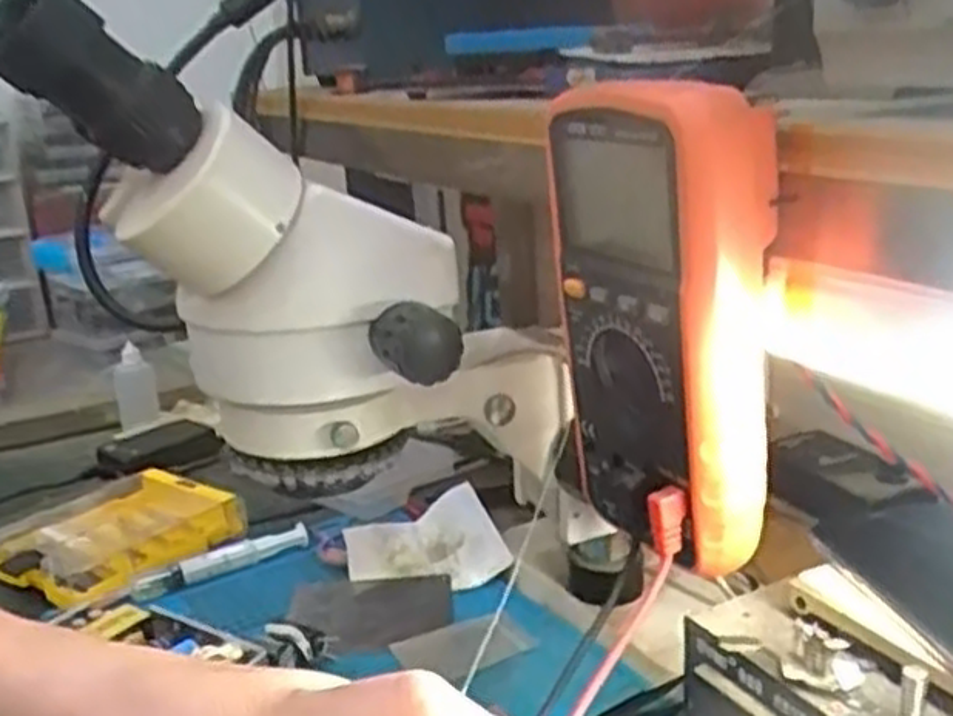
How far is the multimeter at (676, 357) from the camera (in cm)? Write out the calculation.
Edge pixels: (698, 81), (698, 573)
Real span ≈ 18.7 cm
Span in the image = 573 − 81 = 492 px
Focal length ≈ 1020 px
Distance from the camera = focal length × real span / span in the image = 1020 × 18.7 / 492 = 38.8 cm
